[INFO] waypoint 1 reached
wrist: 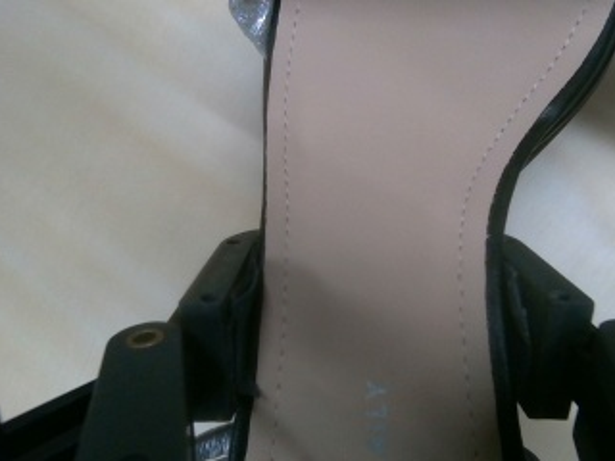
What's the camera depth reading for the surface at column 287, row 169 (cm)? approximately 9.5 centimetres
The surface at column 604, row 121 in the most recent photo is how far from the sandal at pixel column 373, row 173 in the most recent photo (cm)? approximately 9.4 centimetres
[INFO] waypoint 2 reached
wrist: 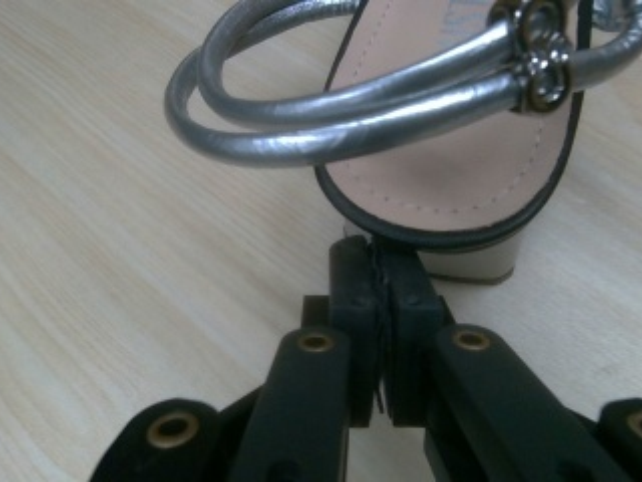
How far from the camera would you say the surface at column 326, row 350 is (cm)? approximately 6.9 centimetres
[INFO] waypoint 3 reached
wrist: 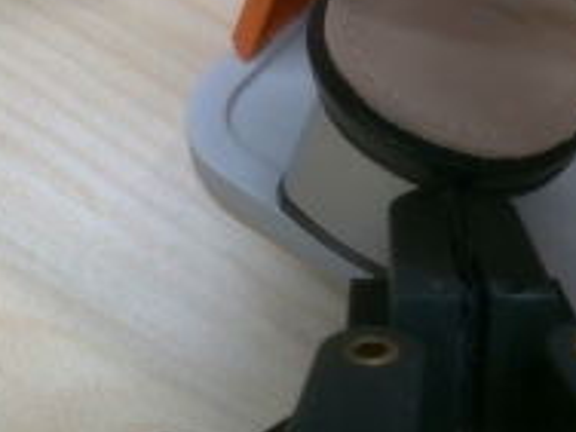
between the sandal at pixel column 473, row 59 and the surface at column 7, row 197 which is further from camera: the surface at column 7, row 197
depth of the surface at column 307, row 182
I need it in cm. approximately 11.7 centimetres
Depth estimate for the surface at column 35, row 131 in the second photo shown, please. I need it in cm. approximately 17.7 centimetres
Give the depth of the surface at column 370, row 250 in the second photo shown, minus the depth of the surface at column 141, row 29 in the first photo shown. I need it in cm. -7.9 centimetres
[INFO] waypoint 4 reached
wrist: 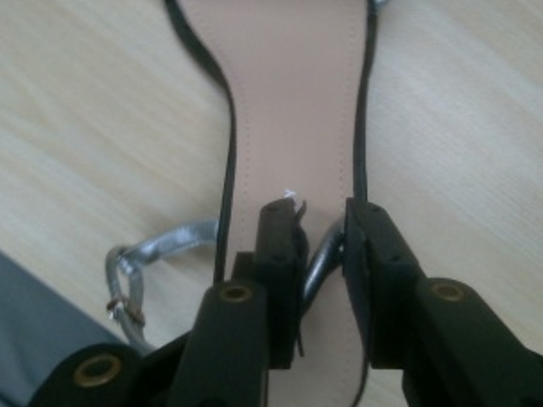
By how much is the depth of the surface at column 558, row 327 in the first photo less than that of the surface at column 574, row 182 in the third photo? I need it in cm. 8.2 centimetres
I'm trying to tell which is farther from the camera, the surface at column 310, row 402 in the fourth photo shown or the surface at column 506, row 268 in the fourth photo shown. the surface at column 506, row 268 in the fourth photo shown
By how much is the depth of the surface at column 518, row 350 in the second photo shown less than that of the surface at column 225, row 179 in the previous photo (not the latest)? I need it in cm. 3.1 centimetres
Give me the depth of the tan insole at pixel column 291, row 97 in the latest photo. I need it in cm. approximately 16.3 centimetres
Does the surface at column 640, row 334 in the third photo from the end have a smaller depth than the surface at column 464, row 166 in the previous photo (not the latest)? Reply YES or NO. NO
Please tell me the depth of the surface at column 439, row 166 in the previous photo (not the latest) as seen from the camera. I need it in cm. approximately 8.6 centimetres
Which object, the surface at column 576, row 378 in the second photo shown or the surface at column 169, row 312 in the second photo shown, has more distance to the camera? the surface at column 169, row 312 in the second photo shown
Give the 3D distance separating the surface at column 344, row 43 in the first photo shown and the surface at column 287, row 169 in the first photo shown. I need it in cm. approximately 3.2 centimetres
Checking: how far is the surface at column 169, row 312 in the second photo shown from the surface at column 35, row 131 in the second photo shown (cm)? approximately 10.0 centimetres
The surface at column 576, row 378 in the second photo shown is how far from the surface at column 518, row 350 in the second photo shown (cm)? approximately 1.6 centimetres
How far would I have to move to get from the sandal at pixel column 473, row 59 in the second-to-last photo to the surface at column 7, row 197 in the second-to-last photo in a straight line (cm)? approximately 11.5 centimetres
